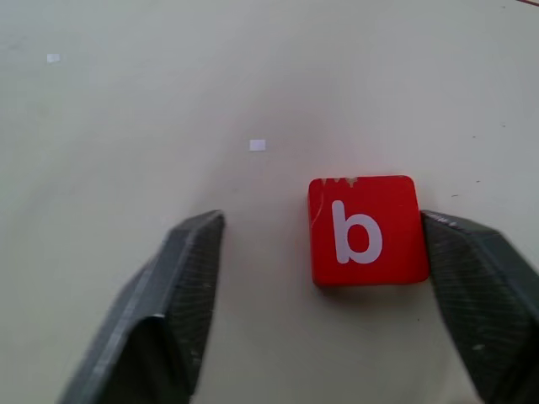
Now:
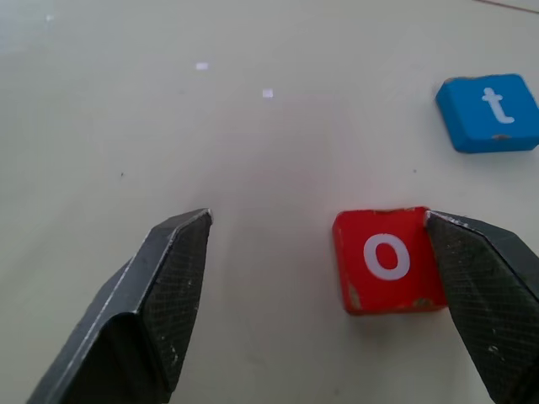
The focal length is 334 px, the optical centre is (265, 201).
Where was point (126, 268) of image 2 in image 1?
on the gripper
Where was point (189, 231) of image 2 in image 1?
on the gripper
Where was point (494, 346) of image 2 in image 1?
on the gripper
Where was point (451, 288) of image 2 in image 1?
on the gripper
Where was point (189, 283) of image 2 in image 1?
on the gripper
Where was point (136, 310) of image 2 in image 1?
on the gripper
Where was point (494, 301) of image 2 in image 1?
on the gripper
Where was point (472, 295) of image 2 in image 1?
on the gripper
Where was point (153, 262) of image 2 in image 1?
on the gripper
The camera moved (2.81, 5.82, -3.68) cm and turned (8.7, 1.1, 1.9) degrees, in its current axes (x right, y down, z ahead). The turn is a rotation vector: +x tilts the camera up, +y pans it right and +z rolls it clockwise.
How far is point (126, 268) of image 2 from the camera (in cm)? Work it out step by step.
Match in image 1: it moves with the camera, so can't triangulate
Depth ≈ 6.4 cm
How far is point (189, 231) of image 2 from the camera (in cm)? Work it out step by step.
Match in image 1: it moves with the camera, so can't triangulate
Depth ≈ 8.0 cm
